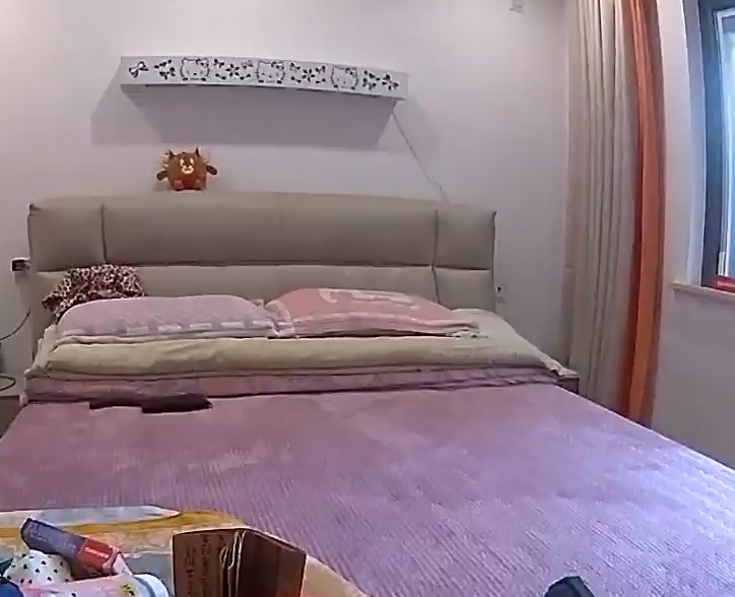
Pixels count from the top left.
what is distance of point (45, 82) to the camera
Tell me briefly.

Point (45, 82) sits 2.04 meters from the camera.

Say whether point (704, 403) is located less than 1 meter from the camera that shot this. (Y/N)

N

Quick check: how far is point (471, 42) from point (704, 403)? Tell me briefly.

The straight-line distance between point (471, 42) and point (704, 403) is 1.82 meters.

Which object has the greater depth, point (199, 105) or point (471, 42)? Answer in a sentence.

Depth comparison of point (199, 105) and point (471, 42): the farther is point (471, 42).

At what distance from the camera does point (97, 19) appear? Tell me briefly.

The image puts point (97, 19) at a depth of 2.09 meters.

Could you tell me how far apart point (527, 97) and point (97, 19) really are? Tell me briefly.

Straight-line distance, point (527, 97) to point (97, 19): 1.87 meters.

